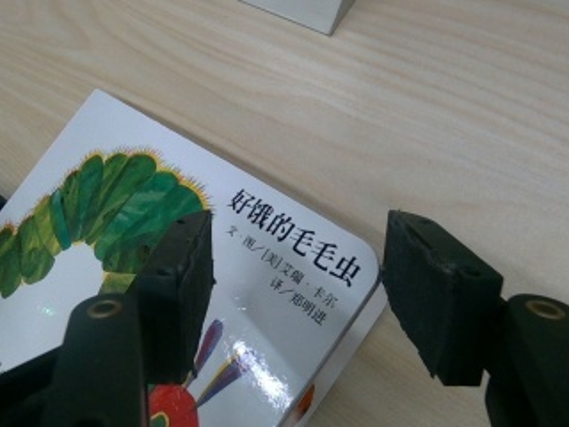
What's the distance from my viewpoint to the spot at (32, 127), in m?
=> 0.222 metres from the camera.
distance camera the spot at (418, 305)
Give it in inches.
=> Its depth is about 3.5 inches.
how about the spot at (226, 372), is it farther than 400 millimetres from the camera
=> No
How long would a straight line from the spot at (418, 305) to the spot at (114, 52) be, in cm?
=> That's roughly 22.2 centimetres.
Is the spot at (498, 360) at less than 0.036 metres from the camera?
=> No
